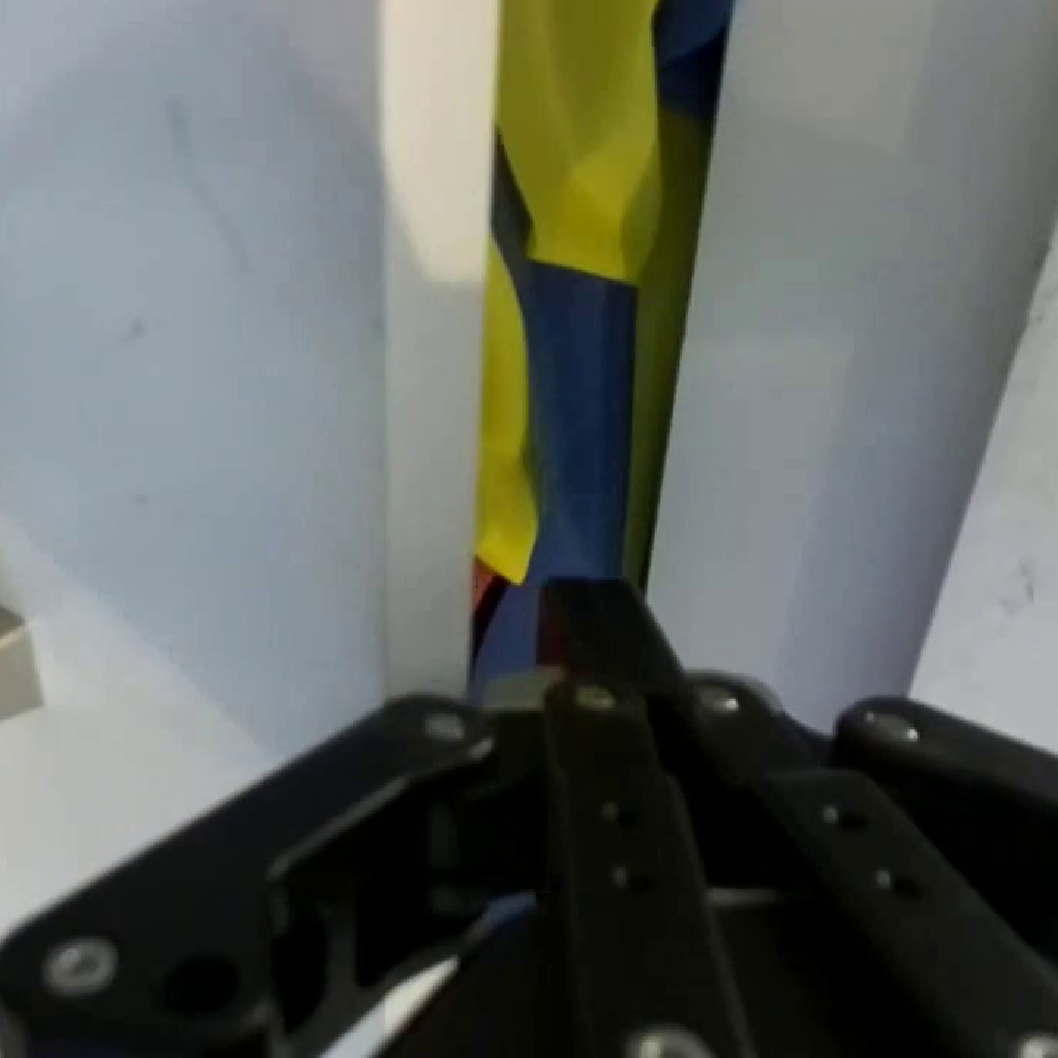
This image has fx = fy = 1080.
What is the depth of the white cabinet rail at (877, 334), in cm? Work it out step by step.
True size ≈ 5.3 cm
Edges: (696, 277), (1005, 375)
Size in pixels = √((1005 − 696)² + (375 − 277)²) = 324 px
Distance = focal length × true size / size in pixels = 1080 × 5.3 / 324 = 17.7 cm
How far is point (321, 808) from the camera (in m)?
0.10
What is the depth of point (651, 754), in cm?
11.1
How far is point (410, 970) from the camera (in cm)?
11.6
